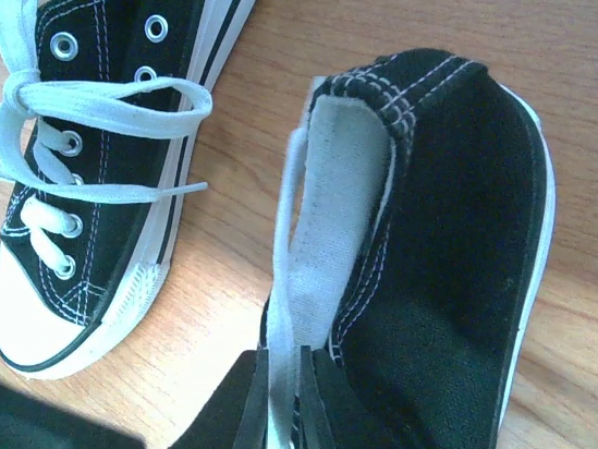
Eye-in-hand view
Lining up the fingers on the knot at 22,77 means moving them 8.8 cm left and 5.3 cm up.
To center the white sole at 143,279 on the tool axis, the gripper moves 6.0 cm left and 2.9 cm down.
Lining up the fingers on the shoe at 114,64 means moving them 6.3 cm left and 5.5 cm up.
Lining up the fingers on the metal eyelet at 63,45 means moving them 7.9 cm left and 6.2 cm up.
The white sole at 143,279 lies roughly 10.4 cm from the fingertips.
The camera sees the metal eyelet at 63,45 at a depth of 15.0 cm.
